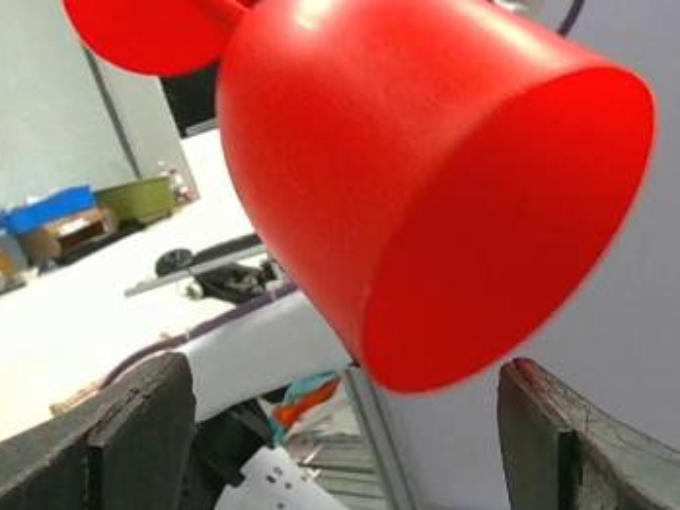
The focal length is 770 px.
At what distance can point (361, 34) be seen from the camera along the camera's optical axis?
0.16m

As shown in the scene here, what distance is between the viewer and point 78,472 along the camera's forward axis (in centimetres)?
9.4

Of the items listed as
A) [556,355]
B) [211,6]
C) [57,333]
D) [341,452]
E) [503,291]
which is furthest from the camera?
[57,333]

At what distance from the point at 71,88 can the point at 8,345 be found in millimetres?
1272

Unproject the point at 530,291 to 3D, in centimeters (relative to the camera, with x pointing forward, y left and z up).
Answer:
(18.2, -4.6, -0.9)

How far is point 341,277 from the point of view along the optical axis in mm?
155

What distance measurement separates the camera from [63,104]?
132.64 inches

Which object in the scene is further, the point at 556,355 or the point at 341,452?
the point at 341,452

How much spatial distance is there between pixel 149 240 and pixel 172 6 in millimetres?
3084

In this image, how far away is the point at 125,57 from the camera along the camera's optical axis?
272 mm

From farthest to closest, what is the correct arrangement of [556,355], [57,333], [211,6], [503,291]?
[57,333] → [556,355] → [211,6] → [503,291]

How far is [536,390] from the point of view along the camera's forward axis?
116mm

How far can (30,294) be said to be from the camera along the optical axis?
2838mm

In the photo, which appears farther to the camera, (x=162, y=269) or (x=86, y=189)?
(x=86, y=189)

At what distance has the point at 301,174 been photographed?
0.16 m

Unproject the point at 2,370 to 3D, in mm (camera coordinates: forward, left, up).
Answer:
(2576, 1117, -386)

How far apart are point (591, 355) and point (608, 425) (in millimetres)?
670

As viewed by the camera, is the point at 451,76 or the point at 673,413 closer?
the point at 451,76

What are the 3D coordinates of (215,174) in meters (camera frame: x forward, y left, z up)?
(3.602, 0.575, 0.373)

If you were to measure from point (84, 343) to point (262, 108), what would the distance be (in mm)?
2762

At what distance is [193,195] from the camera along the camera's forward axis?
11.910 ft

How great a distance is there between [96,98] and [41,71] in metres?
0.26

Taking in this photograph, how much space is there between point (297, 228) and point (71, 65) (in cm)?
353.5
